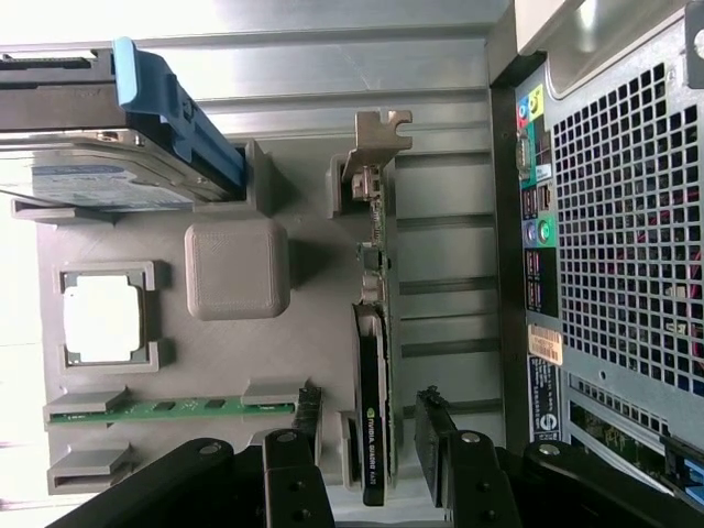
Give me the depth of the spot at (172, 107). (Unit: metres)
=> ~0.119 metres.
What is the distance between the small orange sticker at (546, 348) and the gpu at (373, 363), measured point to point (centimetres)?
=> ~10.6 centimetres.
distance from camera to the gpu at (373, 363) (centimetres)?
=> ~19.1 centimetres.
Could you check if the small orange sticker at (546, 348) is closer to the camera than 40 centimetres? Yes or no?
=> Yes.
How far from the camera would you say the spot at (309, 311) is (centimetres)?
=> ~26.8 centimetres.
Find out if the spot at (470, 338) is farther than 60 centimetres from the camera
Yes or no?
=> No.
